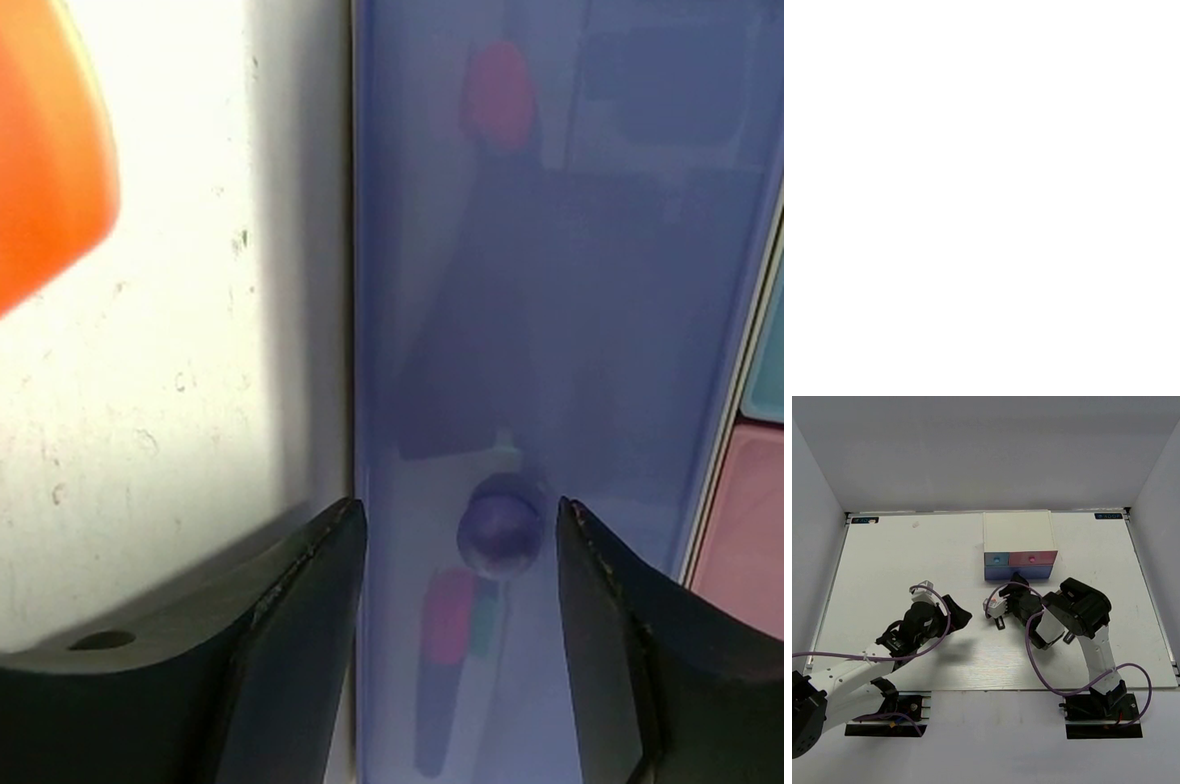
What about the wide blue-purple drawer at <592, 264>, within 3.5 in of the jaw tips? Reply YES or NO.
YES
